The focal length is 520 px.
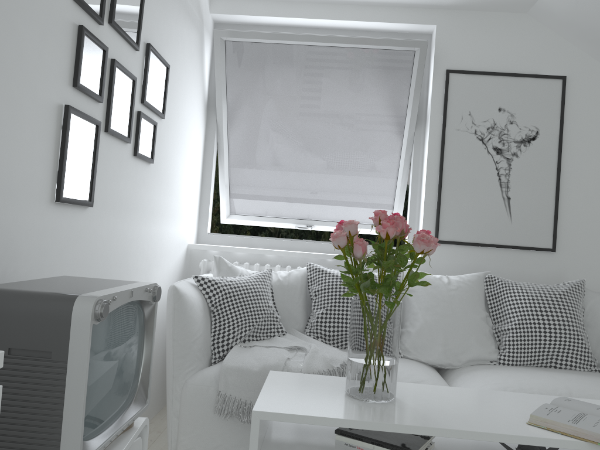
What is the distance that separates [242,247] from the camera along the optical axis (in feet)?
10.8

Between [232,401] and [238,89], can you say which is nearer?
[232,401]

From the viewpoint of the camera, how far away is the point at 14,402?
3.41 feet

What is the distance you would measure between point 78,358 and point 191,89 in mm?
2259

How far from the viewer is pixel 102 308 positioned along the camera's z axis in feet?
3.47

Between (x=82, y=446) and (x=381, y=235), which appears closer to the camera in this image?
(x=82, y=446)

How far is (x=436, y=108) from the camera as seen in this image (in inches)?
126

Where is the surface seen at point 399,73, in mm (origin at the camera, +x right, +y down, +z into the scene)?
(614, -937, 3214)

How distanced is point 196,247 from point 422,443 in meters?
1.98

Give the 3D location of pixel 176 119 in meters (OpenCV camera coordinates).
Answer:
(-0.66, -0.56, 2.77)

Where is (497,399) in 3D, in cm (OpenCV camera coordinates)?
(66, 58, 174)

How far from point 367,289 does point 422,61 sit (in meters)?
2.01

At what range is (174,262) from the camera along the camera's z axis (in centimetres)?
293

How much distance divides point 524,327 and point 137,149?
201cm

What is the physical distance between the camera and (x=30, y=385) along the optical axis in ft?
3.41

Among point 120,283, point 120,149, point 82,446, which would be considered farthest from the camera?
point 120,149

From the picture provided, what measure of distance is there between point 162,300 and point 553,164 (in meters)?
2.42

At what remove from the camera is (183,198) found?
302 cm

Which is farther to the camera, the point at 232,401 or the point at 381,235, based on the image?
the point at 232,401

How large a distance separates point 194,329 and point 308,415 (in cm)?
96

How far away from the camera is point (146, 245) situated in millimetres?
2455

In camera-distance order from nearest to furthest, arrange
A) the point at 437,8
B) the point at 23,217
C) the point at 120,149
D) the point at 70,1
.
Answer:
1. the point at 23,217
2. the point at 70,1
3. the point at 120,149
4. the point at 437,8

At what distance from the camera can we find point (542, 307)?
8.55 ft
